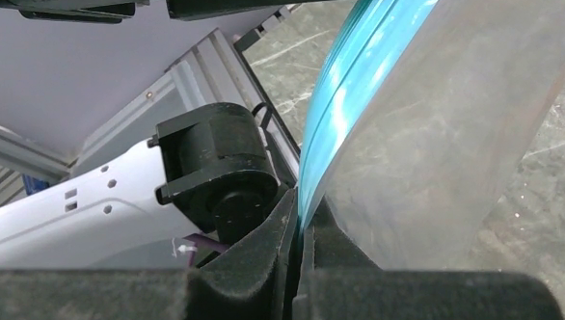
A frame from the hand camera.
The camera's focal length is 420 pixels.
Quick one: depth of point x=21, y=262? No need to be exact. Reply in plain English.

29 cm, roughly.

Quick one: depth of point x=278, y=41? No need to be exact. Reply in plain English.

52 cm, roughly.

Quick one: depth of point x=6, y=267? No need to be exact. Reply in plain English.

29 cm, roughly.

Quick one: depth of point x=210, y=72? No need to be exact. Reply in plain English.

55 cm, roughly.

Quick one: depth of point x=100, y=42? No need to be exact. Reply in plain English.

53 cm, roughly.

